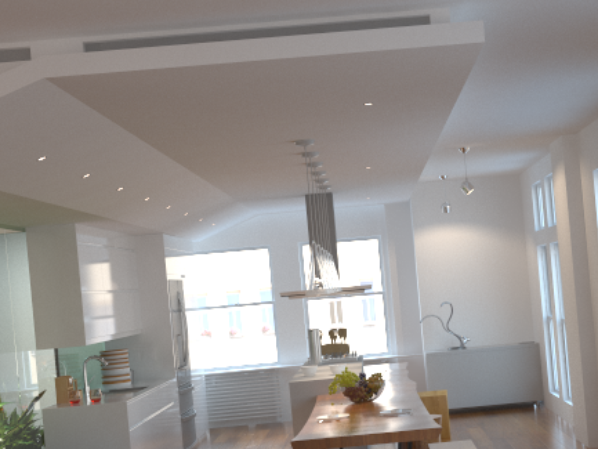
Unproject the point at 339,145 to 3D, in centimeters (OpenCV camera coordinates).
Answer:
(27, -53, 833)

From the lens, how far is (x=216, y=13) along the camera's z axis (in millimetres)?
4989

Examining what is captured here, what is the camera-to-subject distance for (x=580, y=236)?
1038cm

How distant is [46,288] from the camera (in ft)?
32.7

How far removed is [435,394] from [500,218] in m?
2.90

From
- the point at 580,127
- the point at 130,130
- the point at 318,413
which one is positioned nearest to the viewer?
the point at 130,130

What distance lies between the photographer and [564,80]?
741cm

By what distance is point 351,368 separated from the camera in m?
11.0

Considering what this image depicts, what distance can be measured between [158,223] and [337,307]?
414 centimetres

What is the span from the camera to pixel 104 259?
35.9 feet

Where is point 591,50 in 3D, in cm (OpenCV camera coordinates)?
(155, -92, 644)

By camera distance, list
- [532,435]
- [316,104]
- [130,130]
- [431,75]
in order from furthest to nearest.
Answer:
1. [532,435]
2. [130,130]
3. [316,104]
4. [431,75]

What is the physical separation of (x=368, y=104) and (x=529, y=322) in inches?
325

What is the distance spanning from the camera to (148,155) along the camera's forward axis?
784 centimetres

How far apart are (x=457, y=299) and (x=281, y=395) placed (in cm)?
249

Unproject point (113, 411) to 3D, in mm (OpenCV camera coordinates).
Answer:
(-1473, 1494, 9897)

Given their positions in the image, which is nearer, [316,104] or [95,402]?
[316,104]

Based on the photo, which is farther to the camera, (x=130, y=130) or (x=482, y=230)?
(x=482, y=230)

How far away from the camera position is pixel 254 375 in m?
14.9

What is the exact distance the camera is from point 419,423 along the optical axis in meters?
7.37

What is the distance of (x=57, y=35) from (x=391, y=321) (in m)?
10.1

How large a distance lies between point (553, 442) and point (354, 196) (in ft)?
12.2

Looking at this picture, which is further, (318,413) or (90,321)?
(90,321)
